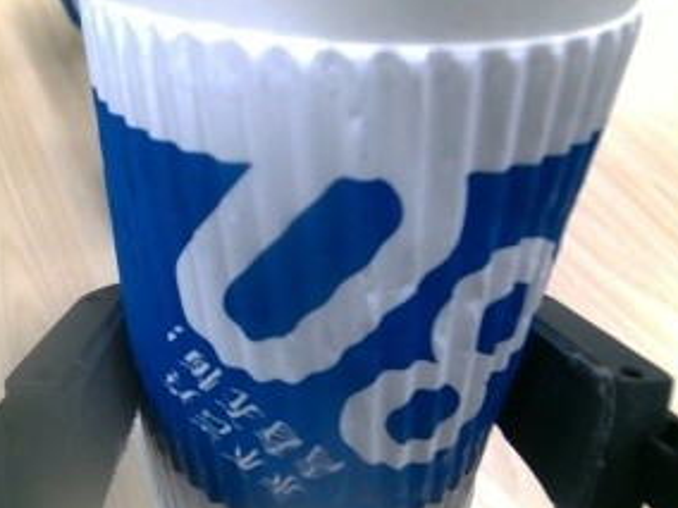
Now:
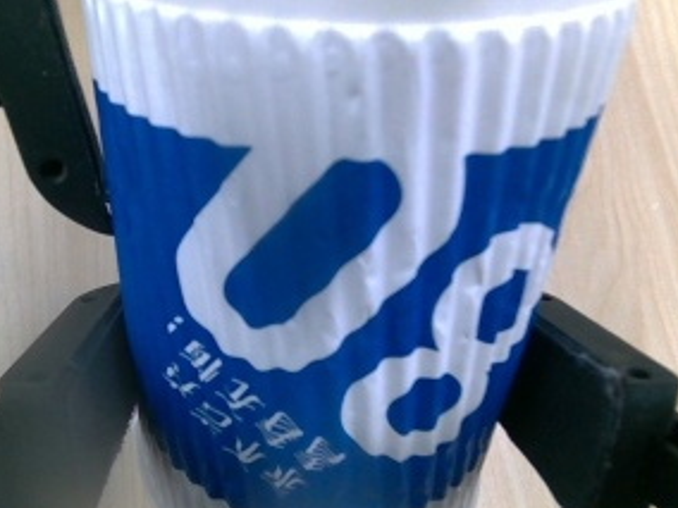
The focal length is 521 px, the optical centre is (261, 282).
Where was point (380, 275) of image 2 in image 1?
moved
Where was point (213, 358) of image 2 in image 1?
moved
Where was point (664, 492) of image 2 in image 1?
on the gripper
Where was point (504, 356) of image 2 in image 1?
on the gripper
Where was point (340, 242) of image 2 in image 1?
moved
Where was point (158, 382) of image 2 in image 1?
on the gripper
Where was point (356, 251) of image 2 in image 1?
moved
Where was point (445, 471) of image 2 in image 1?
on the gripper
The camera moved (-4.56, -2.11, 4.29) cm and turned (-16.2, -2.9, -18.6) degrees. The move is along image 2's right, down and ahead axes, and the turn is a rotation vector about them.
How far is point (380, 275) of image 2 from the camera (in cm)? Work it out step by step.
Same point in image 1: it moved, so can't triangulate
Depth ~ 5.3 cm
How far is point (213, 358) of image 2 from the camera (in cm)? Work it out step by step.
Same point in image 1: it moved, so can't triangulate
Depth ~ 6.2 cm
